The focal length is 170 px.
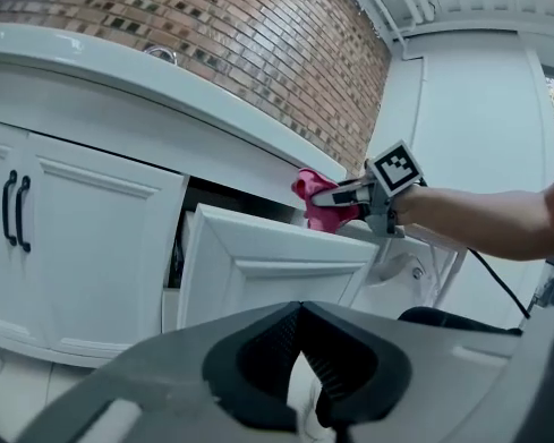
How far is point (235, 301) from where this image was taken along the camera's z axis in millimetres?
143

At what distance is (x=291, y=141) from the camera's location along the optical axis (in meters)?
0.31

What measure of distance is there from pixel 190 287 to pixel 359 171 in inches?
56.76

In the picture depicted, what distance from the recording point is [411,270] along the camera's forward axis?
21.83 inches

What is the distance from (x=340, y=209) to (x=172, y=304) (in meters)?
0.40

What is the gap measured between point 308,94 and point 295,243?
1.01 meters

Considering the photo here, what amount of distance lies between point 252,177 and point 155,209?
0.610ft

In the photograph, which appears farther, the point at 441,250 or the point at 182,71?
the point at 441,250

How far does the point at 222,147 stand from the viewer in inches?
11.34

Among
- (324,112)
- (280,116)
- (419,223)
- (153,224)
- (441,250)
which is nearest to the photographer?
(419,223)

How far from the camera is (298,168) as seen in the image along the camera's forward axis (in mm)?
387

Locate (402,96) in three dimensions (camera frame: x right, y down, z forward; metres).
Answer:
(1.058, -1.070, 1.024)

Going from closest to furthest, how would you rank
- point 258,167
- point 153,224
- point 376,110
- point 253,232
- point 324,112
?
point 253,232
point 153,224
point 258,167
point 324,112
point 376,110

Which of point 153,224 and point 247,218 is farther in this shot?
point 153,224

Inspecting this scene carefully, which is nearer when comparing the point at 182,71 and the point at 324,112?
the point at 182,71

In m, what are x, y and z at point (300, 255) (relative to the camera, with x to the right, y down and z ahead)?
(0.023, 0.034, 0.167)

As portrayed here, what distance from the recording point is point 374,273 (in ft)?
2.71

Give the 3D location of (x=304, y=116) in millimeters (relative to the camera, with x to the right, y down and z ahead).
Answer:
(145, -596, 857)

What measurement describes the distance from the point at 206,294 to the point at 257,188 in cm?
26.0

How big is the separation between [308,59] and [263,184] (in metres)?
0.95

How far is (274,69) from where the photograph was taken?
680mm

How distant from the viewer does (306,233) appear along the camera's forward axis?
0.16 m

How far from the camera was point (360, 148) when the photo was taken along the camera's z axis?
1193 mm
